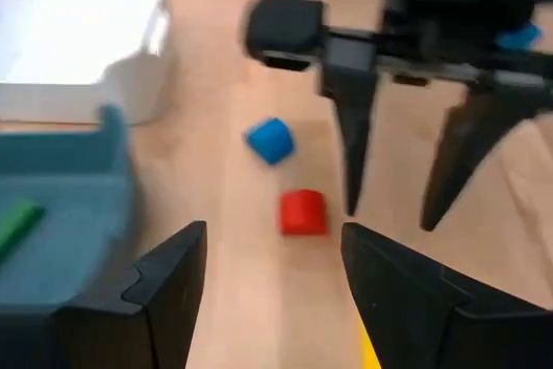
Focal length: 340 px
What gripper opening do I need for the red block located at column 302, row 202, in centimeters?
It's about 3.5 cm across.
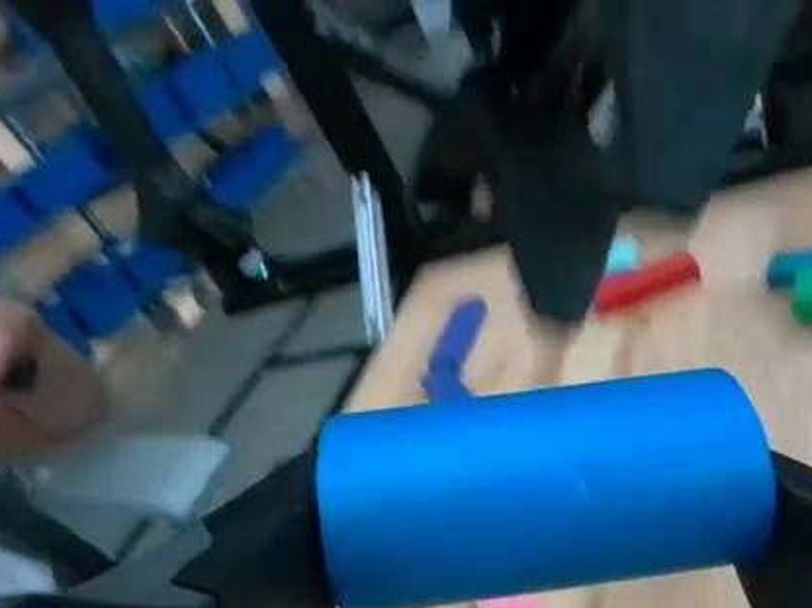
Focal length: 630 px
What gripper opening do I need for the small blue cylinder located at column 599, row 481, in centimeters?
It's about 2.7 cm across.
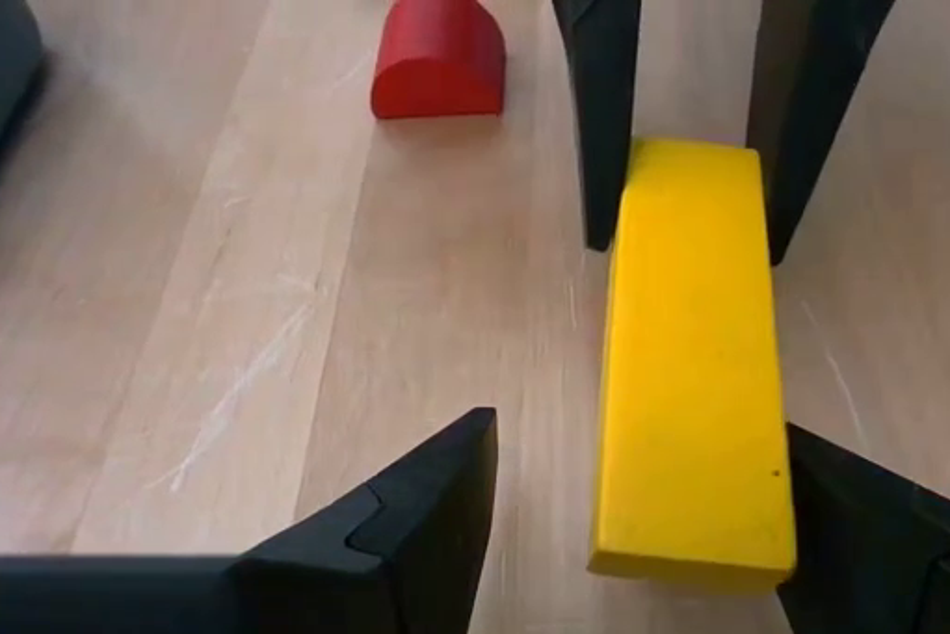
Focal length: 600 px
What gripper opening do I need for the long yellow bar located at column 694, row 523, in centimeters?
It's about 2.4 cm across.
